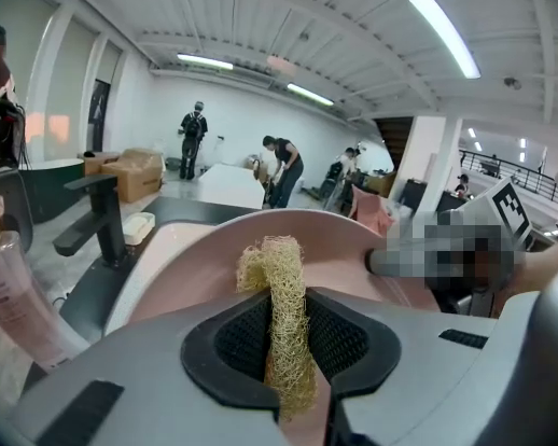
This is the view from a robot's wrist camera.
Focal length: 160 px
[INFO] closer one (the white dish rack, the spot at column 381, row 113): not in view
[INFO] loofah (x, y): column 284, row 310
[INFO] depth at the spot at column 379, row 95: 2.7 metres
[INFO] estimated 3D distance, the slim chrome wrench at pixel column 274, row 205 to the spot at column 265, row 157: not in the image
